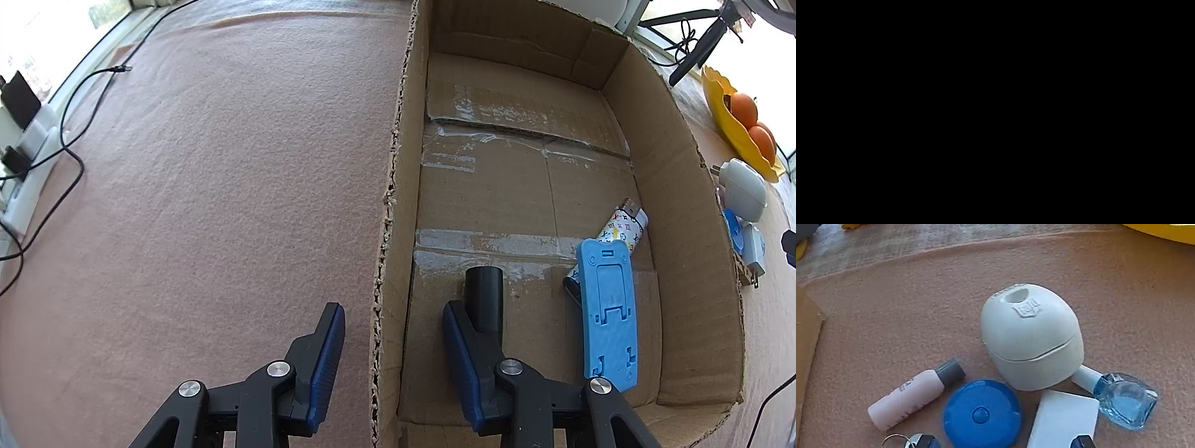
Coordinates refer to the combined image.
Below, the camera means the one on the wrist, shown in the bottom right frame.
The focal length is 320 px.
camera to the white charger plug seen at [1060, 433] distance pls 16.7 centimetres
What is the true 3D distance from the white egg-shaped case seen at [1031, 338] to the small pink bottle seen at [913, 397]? 9.1 centimetres
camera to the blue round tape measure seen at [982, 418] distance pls 19.1 centimetres
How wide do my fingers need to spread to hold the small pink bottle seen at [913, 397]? 2.1 centimetres
